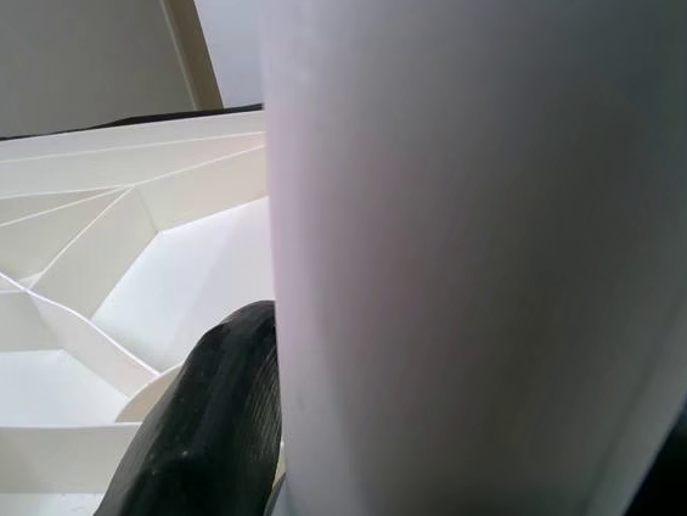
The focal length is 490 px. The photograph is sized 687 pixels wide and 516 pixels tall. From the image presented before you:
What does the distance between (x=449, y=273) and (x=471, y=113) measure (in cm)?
1.6

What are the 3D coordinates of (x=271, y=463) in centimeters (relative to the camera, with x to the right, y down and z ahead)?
(-1.0, 2.9, 7.0)

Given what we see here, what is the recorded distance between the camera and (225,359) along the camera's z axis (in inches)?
2.67

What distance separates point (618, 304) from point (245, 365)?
0.047 meters

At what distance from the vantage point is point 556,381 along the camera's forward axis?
0.177 ft

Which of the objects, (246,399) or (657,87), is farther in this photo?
(246,399)

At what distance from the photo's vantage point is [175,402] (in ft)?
0.205

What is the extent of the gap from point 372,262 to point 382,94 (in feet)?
0.058

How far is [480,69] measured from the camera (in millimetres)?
45

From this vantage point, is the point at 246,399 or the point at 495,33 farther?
the point at 246,399

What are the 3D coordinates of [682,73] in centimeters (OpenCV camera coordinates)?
(3.0, -1.7, 4.4)

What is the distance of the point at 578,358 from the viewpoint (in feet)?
0.174

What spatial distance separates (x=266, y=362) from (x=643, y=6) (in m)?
0.059

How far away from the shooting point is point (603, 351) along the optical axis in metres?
0.053

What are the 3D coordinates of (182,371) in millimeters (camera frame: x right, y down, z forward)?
(-22, 16, 69)

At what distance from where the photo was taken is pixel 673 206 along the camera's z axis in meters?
0.049

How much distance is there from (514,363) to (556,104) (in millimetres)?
27

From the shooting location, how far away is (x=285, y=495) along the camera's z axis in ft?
0.231

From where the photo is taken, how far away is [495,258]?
5.0 centimetres

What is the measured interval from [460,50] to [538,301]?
2.6cm
